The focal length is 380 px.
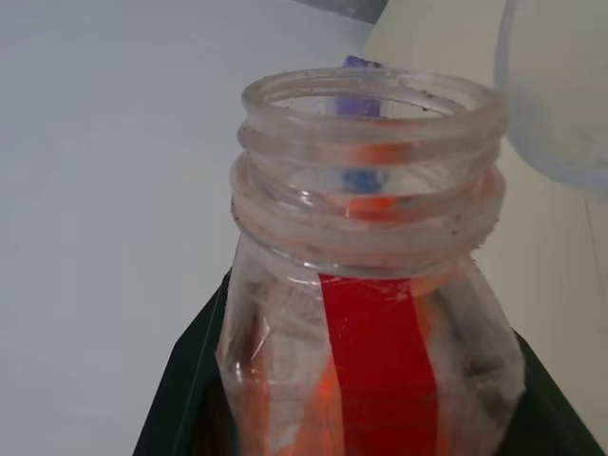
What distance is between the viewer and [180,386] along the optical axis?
61 mm

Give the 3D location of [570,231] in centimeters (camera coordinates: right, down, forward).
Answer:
(17.1, 0.2, 24.1)

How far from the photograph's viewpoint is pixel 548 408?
0.064 m

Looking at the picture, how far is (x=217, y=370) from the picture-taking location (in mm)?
64

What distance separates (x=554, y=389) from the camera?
0.225 ft

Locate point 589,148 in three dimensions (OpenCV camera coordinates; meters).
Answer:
(0.181, -0.051, 0.238)

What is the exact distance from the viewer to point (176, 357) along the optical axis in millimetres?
67

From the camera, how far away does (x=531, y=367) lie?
72 millimetres

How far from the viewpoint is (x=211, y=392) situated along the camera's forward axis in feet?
0.203

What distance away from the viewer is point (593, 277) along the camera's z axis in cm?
22.1

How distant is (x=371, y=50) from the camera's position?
2.447 feet

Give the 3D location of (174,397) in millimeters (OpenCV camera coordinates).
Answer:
(-21, 27, 59)
